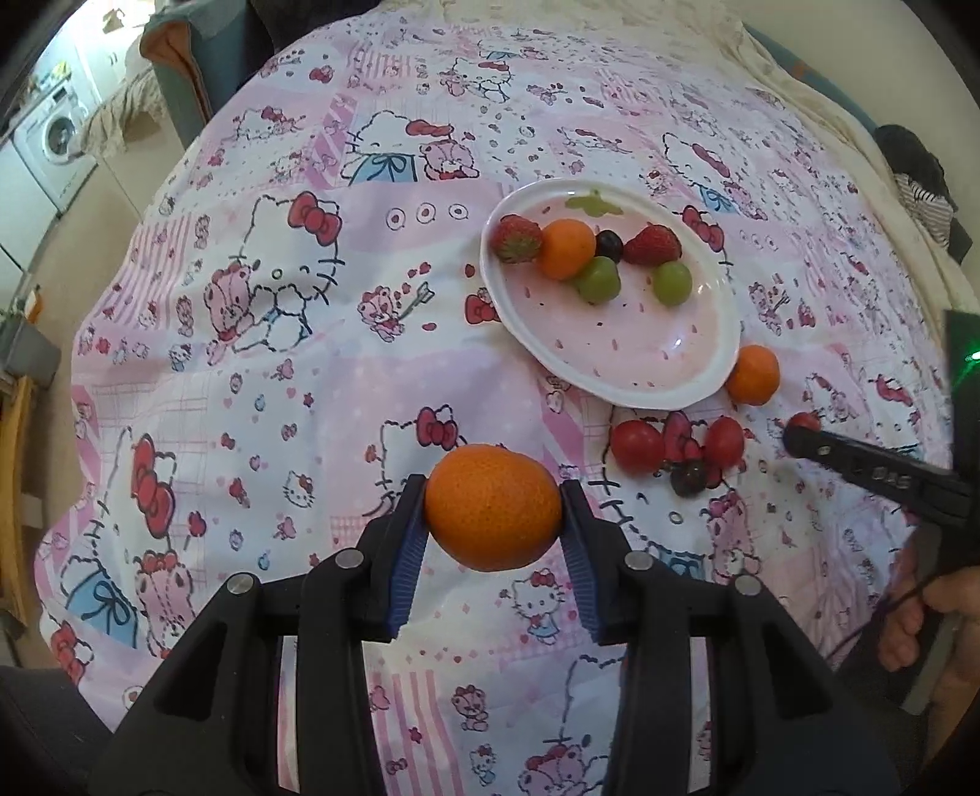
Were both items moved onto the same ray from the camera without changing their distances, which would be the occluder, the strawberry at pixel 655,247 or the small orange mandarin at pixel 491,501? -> the small orange mandarin
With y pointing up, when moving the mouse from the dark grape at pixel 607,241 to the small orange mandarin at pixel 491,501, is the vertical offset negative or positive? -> negative
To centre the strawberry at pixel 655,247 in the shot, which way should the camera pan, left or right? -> right
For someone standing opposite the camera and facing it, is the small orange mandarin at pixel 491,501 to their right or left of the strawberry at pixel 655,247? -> right
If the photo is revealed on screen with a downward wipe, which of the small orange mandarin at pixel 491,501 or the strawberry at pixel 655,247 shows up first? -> the strawberry
